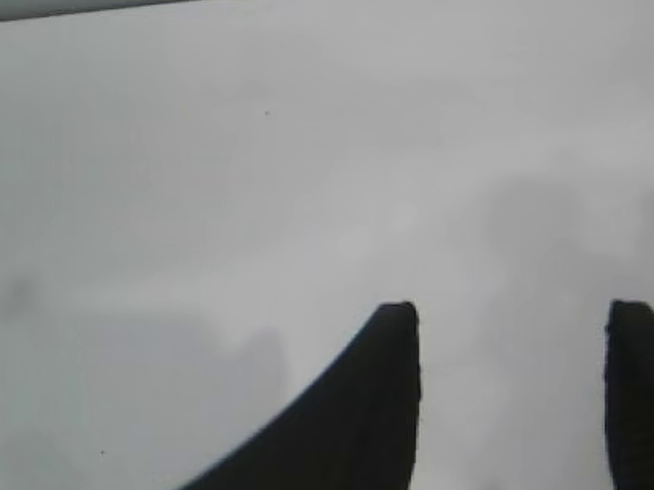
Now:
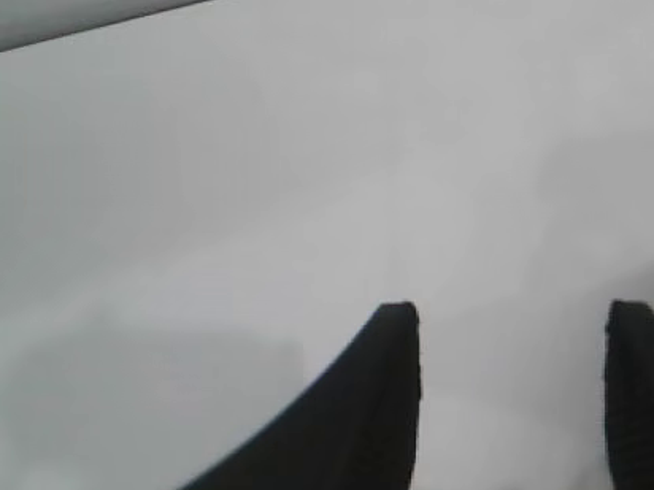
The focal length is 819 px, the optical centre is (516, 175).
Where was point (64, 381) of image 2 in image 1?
[13, 405]
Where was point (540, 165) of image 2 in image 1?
[566, 220]
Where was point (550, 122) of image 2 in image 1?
[580, 175]
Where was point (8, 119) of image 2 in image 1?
out of view
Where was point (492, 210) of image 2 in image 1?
[511, 263]
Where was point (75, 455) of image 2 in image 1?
out of view
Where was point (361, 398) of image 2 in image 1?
on the gripper
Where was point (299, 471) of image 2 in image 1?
on the gripper
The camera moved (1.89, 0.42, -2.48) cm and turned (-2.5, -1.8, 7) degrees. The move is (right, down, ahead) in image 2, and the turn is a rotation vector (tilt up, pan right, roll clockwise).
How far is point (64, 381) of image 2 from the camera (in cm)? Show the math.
Match in image 1: (13, 405)
Lens distortion: small
With the camera's turn undone = (13, 405) rotated by (2.5, 1.8, -7) degrees = (82, 419)
Parallax in y = 419 − 381 = 38 px
Pixels from centre = 419 − 175 = 244 px
Depth = (focal length × move down − pixels from centre × move ahead) / parallax = (819 × 0.42 − 244 × (-2.48)) / 38 = (343.98 − (-605.12)) / 38 = 949.1 / 38 = 25.0 cm
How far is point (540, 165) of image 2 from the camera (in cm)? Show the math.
Match in image 1: (566, 220)
Lens distortion: small
With the camera's turn undone = (566, 220) rotated by (2.5, 1.8, -7) degrees = (595, 176)
Parallax in x = 595 − 540 = 55 px
Pixels from centre = 595 − 516 = 79 px
Depth = (focal length × move right − pixels from centre × move ahead) / parallax = (819 × 1.89 − 79 × (-2.48)) / 55 = (1547.91 − (-195.92)) / 55 = 1743.83 / 55 = 31.7 cm
